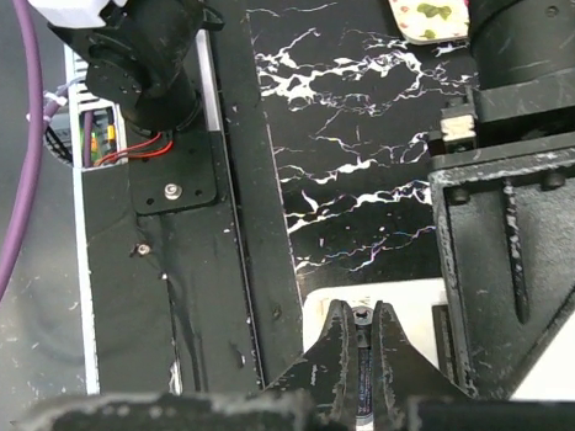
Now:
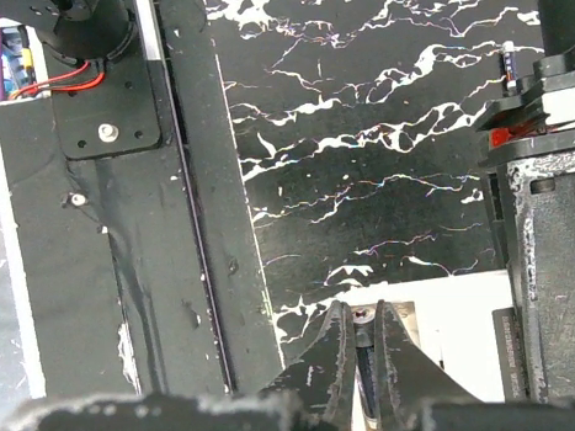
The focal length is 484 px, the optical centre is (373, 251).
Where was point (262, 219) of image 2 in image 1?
[305, 268]
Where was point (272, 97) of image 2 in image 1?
[316, 160]
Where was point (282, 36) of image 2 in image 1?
[325, 107]
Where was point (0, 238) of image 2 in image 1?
[76, 283]
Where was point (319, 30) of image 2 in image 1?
[358, 101]
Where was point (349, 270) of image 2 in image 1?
hidden
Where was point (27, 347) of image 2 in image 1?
[90, 382]
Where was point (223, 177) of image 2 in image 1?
[270, 231]
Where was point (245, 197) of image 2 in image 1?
[290, 248]
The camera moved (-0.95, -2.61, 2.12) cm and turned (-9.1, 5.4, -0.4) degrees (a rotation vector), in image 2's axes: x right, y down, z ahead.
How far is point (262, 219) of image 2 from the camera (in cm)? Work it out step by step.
Match in image 1: (305, 268)
Lens distortion: small
Without the rotation = (305, 268) rotated by (9.1, -5.4, 0.4) degrees = (257, 190)
Parallax in y = 190 - 219 = -29 px
Pixels from centre = 190 - 251 = -61 px
Depth = (focal length * move down - pixels from centre * move ahead) / parallax = (484 * (-2.61) - (-61) * 2.12) / (-29) = (-1263.24 - (-129.32)) / (-29) = -1133.92 / (-29) = 39.1 cm
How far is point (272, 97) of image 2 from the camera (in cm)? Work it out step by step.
Match in image 1: (316, 160)
Lens distortion: small
Without the rotation = (316, 160) rotated by (9.1, -5.4, 0.4) degrees = (266, 74)
Parallax in y = 74 - 97 = -23 px
Pixels from centre = 74 - 251 = -177 px
Depth = (focal length * move down - pixels from centre * move ahead) / parallax = (484 * (-2.61) - (-177) * 2.12) / (-23) = (-1263.24 - (-375.24)) / (-23) = -888 / (-23) = 38.6 cm
